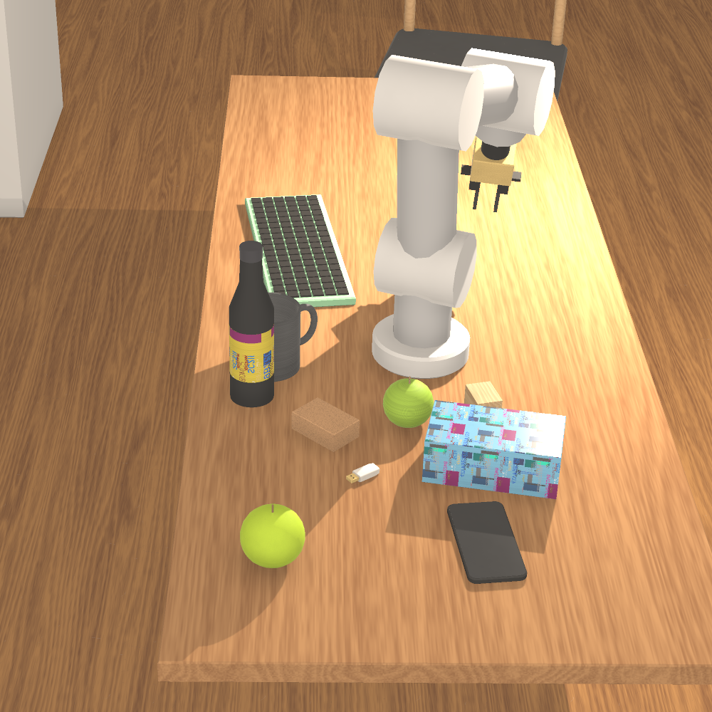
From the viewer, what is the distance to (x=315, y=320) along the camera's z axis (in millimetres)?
2191

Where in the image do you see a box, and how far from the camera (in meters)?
[325,424], 2.013 meters

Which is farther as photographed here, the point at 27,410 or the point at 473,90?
the point at 27,410

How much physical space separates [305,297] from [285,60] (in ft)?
9.314

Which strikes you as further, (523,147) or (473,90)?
(523,147)

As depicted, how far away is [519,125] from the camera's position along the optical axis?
7.070ft

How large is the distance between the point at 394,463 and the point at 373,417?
10.7 cm

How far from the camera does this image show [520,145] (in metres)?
2.858

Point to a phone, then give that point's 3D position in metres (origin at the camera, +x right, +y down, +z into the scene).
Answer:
(486, 542), at (0.156, 0.223, 1.846)

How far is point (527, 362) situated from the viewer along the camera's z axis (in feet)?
7.260

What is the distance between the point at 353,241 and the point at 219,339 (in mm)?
372

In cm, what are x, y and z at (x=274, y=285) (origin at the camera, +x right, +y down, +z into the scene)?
(-12.4, -10.8, 234.9)

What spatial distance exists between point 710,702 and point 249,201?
3.743 feet

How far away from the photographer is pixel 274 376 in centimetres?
214.4

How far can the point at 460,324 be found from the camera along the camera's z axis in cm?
222.9

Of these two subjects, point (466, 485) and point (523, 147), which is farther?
point (523, 147)

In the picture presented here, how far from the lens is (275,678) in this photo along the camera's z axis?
168.4 cm

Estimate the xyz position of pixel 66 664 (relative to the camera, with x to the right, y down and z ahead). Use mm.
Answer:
(-490, 523, 2617)

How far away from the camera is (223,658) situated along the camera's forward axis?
1.676 metres
